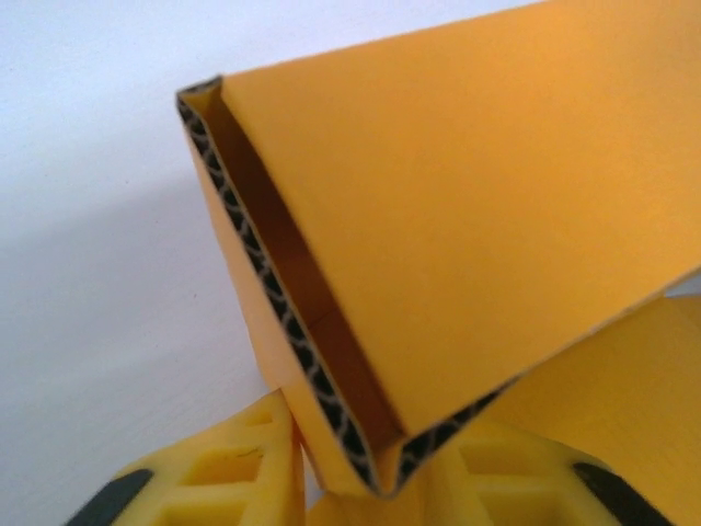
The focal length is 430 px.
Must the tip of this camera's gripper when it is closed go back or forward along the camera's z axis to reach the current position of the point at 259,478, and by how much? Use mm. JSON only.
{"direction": "back", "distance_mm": 31}

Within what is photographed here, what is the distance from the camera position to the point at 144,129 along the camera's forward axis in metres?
0.171

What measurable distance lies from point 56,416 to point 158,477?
81 mm

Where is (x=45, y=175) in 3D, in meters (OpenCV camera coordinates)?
(-0.111, -0.032, 0.156)

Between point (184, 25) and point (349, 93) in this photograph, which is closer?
point (349, 93)

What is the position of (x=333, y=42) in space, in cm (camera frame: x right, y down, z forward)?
(-0.7, -10.8, 20.9)

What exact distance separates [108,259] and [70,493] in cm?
7.0

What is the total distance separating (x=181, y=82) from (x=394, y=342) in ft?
0.580

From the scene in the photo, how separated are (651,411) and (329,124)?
13.9cm

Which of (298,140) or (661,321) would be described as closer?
(298,140)

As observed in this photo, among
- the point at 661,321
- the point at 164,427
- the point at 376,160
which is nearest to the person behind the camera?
the point at 376,160

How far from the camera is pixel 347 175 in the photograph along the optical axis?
62mm

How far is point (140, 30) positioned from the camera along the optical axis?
0.649ft

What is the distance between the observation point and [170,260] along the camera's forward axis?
147mm

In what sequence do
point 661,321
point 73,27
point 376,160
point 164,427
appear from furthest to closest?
point 73,27, point 661,321, point 164,427, point 376,160

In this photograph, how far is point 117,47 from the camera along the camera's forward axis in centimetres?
19.1

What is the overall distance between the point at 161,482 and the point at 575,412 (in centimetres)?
12.2

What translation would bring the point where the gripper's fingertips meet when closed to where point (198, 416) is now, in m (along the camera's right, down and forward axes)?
(-0.045, 0.010, 0.032)

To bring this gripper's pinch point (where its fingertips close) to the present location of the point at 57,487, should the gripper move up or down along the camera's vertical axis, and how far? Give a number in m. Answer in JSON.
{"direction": "down", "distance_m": 0.025}

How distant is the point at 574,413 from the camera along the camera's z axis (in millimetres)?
133

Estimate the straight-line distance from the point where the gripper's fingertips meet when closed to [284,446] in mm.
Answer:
26

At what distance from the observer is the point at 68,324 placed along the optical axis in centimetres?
13.3

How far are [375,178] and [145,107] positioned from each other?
15.4 centimetres

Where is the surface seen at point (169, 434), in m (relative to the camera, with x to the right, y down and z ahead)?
(-0.051, 0.049, 0.122)

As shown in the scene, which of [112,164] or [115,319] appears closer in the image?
[115,319]

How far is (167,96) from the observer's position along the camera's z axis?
0.181m

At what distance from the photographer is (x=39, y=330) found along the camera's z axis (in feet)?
0.430
